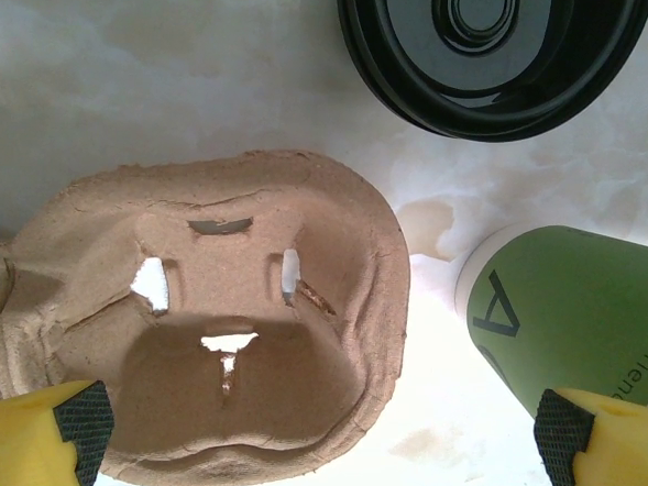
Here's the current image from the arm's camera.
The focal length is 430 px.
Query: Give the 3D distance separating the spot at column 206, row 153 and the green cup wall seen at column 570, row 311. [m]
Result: 0.126
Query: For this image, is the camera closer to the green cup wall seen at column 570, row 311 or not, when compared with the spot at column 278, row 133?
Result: yes
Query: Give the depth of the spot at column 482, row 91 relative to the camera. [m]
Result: 0.142
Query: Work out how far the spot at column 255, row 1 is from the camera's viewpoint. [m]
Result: 0.135
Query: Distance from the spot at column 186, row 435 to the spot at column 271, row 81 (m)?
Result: 0.118
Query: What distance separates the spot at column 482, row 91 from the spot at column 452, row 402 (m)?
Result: 0.148
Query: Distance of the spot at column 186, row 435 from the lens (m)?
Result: 0.135
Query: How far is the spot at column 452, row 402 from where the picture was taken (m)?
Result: 0.213
